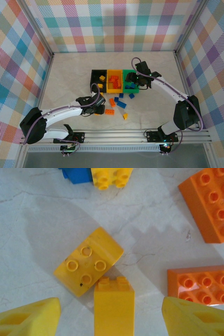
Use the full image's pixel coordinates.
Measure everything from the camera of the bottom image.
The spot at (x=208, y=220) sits 11.7 cm from the camera.
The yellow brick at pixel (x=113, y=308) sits 10.1 cm from the camera.
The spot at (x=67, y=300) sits 13.6 cm from the camera.
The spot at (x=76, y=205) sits 12.9 cm from the camera.
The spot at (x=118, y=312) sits 10.1 cm from the camera.
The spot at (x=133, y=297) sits 10.1 cm from the camera.
